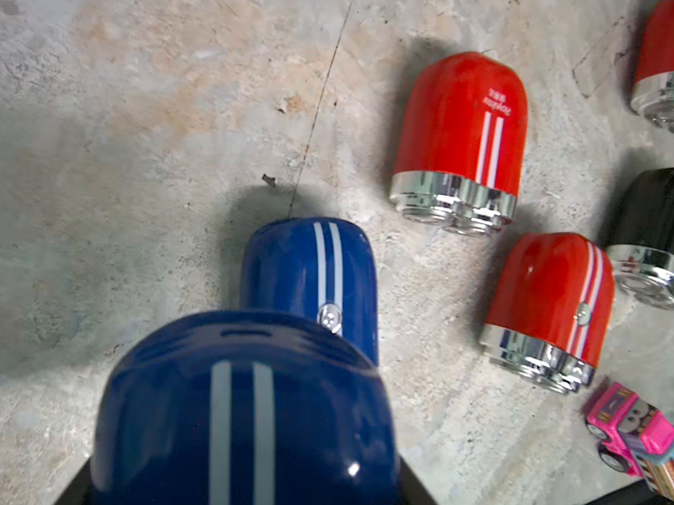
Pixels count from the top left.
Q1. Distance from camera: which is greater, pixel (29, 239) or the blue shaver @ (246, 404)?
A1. pixel (29, 239)

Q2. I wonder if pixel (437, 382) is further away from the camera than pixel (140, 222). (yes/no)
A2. yes

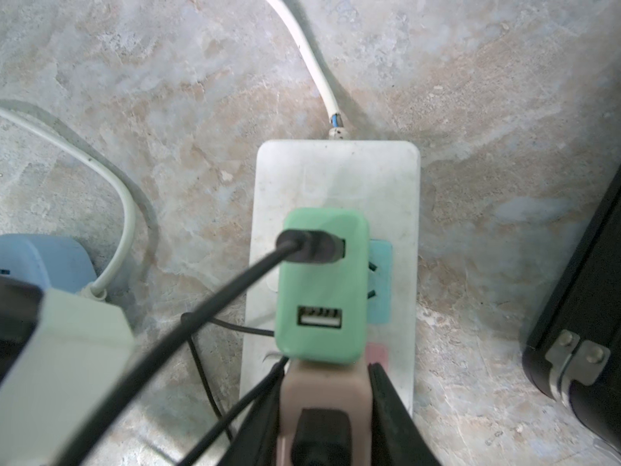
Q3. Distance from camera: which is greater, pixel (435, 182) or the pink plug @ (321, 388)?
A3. pixel (435, 182)

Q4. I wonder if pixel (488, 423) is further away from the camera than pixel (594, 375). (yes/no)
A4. yes

